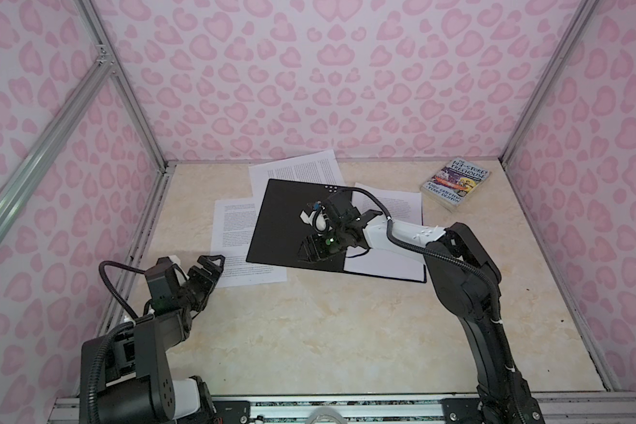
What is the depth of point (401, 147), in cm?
124.0
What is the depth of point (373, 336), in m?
0.86
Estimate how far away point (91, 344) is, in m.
0.46
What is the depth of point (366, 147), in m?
1.23
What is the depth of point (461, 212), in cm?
108.7
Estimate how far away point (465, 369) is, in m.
0.82
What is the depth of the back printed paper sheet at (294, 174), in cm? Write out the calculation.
Edge pixels: (251, 184), (338, 165)
Physical size ≈ 29.9 cm
Size in pixels = √((338 − 251)² + (184 − 165)²) = 89 px
Focal length ≈ 360 px
Distance = focal length × physical size / size in pixels = 360 × 29.9 / 89 = 120.9 cm
